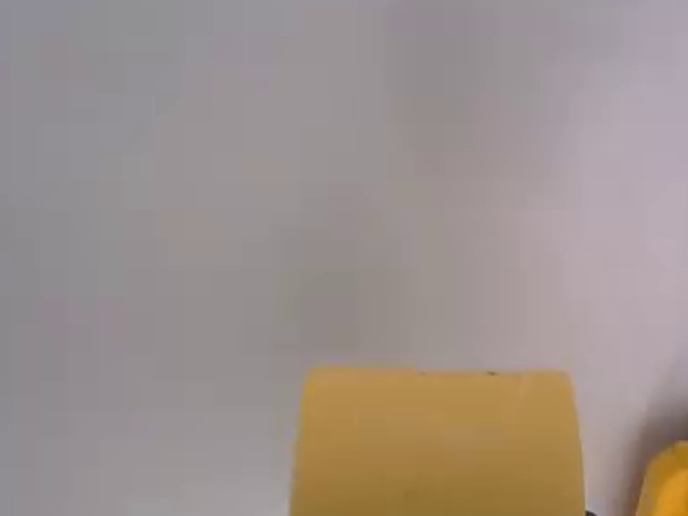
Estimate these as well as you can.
The range from the camera to the yellow block at x=437, y=468 is 0.08 m.
The camera is separated from point x=345, y=405 by 0.08 m.
Point x=468, y=208 has a depth from the camera of 0.15 m.
The depth at point x=206, y=222 is 0.16 m.
